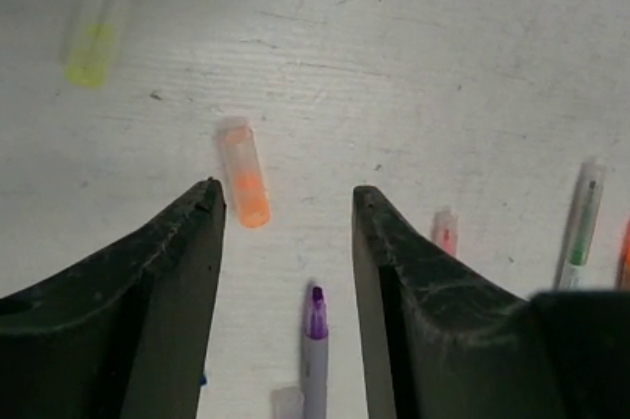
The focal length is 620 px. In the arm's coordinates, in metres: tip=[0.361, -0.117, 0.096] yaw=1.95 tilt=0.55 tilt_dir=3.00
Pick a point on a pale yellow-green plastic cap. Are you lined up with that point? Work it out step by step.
Pale yellow-green plastic cap: pixel (91, 33)
Where the gripper would land: (227, 86)
Error right in the image ≈ -0.044 m
Error up in the image ≈ 0.023 m
Image right, in the arm's axes = (cos(yaw), sin(yaw)) = (cos(1.95), sin(1.95)) = (-0.370, 0.929)
Image up, in the arm's axes = (-sin(yaw), cos(yaw)) = (-0.929, -0.370)
Move = error right × image right + error up × image up = -0.044 × (-0.370, 0.929) + 0.023 × (-0.929, -0.370) = (-0.005, -0.049) m
Goal = tip + move = (0.361, -0.117) + (-0.005, -0.049) = (0.356, -0.166) m
Length of the move = √((-0.005)² + (-0.049)²) = 0.049 m
Lined up (within 0.02 m)? 0.049 ≥ 0.02, so no
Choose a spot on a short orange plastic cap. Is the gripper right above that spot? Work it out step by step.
Short orange plastic cap: pixel (241, 174)
Where the gripper would land: (227, 86)
Error right in the image ≈ 0.002 m
Error up in the image ≈ -0.032 m
Image right, in the arm's axes = (cos(yaw), sin(yaw)) = (cos(1.95), sin(1.95)) = (-0.370, 0.929)
Image up, in the arm's axes = (-sin(yaw), cos(yaw)) = (-0.929, -0.370)
Move = error right × image right + error up × image up = 0.002 × (-0.370, 0.929) + (-0.032) × (-0.929, -0.370) = (0.029, 0.014) m
Goal = tip + move = (0.361, -0.117) + (0.029, 0.014) = (0.390, -0.103) m
Length of the move = √(0.029² + 0.014²) = 0.032 m
Lined up (within 0.02 m)? 0.032 ≥ 0.02, so no
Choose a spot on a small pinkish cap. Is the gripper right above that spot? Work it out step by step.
Small pinkish cap: pixel (444, 230)
Where the gripper would land: (227, 86)
Error right in the image ≈ 0.094 m
Error up in the image ≈ -0.076 m
Image right, in the arm's axes = (cos(yaw), sin(yaw)) = (cos(1.95), sin(1.95)) = (-0.370, 0.929)
Image up, in the arm's axes = (-sin(yaw), cos(yaw)) = (-0.929, -0.370)
Move = error right × image right + error up × image up = 0.094 × (-0.370, 0.929) + (-0.076) × (-0.929, -0.370) = (0.036, 0.115) m
Goal = tip + move = (0.361, -0.117) + (0.036, 0.115) = (0.397, -0.002) m
Length of the move = √(0.036² + 0.115²) = 0.121 m
Lined up (within 0.02 m)? 0.121 ≥ 0.02, so no
